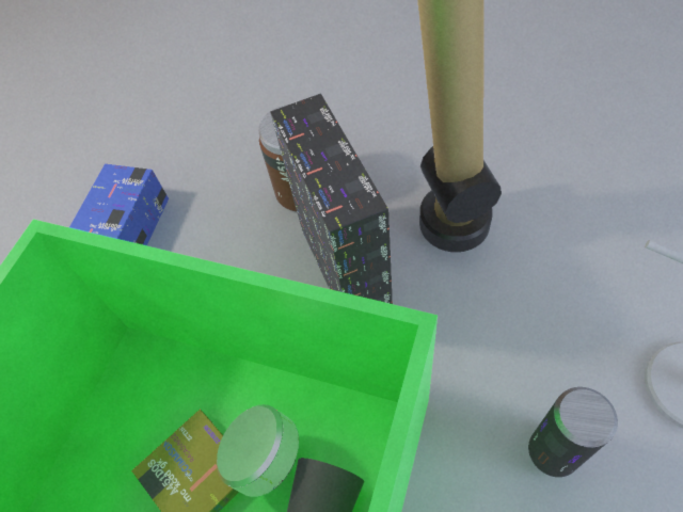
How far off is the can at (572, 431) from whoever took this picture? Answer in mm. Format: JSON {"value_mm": 494}
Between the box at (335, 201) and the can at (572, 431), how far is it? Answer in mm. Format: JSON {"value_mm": 289}
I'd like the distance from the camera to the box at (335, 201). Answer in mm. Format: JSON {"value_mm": 537}
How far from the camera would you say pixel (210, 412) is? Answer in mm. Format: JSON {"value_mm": 669}
